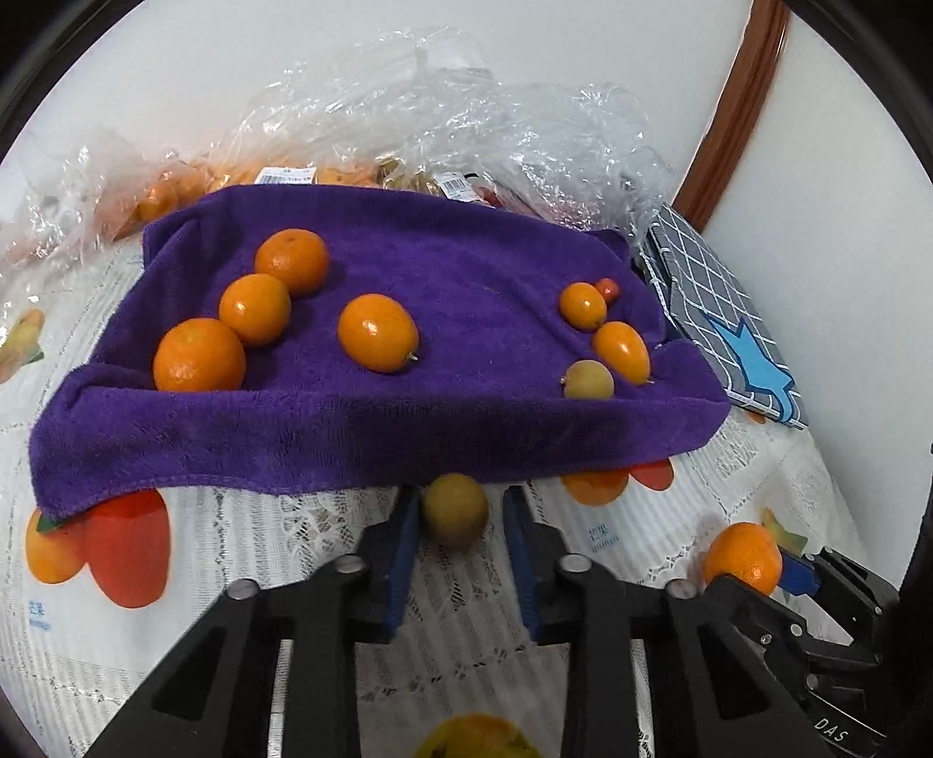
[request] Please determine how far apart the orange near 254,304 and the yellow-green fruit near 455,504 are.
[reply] Looks like 11.6 centimeters.
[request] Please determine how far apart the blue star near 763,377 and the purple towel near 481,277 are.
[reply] Looks like 30.6 centimeters.
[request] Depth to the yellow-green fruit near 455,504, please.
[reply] The depth is 11.2 centimeters.
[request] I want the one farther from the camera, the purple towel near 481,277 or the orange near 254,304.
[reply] My answer is the purple towel.
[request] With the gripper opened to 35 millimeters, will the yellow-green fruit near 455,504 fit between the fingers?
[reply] Yes
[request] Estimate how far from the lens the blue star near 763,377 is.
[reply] Looks like 27.2 centimeters.
